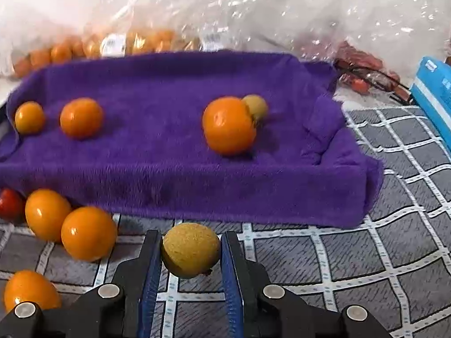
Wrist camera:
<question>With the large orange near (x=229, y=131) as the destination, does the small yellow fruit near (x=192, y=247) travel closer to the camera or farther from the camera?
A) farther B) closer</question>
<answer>A) farther</answer>
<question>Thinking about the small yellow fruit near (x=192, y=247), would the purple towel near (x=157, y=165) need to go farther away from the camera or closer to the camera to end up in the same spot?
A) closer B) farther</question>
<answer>A) closer</answer>
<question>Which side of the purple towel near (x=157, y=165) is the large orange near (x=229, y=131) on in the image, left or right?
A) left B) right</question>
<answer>B) right</answer>
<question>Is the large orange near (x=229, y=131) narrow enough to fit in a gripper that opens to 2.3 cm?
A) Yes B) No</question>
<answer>B) No</answer>
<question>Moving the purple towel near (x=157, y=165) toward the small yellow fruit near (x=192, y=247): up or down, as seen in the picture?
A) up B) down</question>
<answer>B) down</answer>
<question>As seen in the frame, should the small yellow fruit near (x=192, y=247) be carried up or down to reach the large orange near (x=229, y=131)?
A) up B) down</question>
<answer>A) up</answer>
